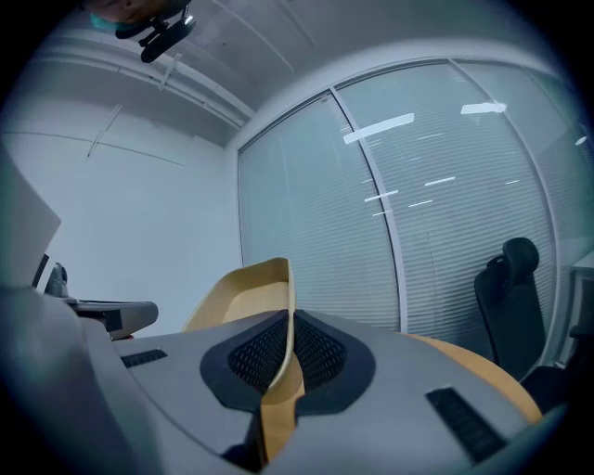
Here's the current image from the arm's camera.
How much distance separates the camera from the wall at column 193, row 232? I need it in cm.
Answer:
approx. 86.4 centimeters
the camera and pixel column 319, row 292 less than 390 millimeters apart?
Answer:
no
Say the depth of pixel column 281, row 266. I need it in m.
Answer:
approx. 0.170 meters
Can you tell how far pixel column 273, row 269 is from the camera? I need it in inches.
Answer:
approx. 6.8 inches
